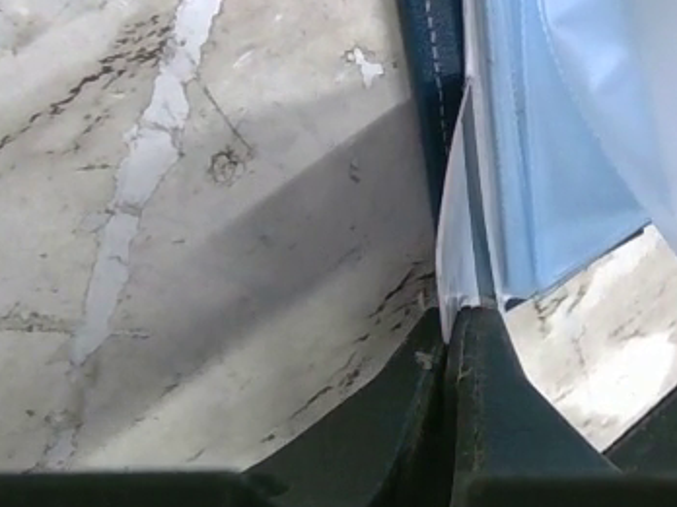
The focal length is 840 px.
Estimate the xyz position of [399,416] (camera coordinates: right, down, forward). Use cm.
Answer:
(0.7, 1.8, 9.4)

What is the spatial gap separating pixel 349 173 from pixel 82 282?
49 mm

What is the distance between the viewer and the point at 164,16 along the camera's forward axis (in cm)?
13.0

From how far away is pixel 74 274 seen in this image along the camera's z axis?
0.462ft

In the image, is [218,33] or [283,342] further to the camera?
[283,342]

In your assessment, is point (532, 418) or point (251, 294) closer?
point (532, 418)

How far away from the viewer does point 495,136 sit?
159 mm

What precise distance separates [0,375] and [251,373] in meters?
0.043

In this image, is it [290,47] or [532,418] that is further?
[290,47]

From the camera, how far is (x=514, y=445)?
0.276ft

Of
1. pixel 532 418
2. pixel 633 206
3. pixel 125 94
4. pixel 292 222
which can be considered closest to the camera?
pixel 532 418

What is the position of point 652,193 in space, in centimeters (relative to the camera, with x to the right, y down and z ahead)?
(7.0, -1.3, 18.0)

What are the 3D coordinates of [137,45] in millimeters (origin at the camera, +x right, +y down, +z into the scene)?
(-29, -31, 130)

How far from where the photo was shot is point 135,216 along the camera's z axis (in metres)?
0.141

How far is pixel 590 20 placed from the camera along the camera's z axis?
0.156 meters

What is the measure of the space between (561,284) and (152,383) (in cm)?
9.9

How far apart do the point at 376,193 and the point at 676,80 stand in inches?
2.70

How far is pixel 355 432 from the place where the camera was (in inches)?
3.58

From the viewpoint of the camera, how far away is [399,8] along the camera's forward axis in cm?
14.8

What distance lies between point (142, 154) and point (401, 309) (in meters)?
0.066

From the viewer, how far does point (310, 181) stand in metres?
0.155

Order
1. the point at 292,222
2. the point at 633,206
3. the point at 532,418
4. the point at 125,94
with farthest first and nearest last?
the point at 633,206 > the point at 292,222 > the point at 125,94 > the point at 532,418

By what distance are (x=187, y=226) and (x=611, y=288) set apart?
4.67 inches
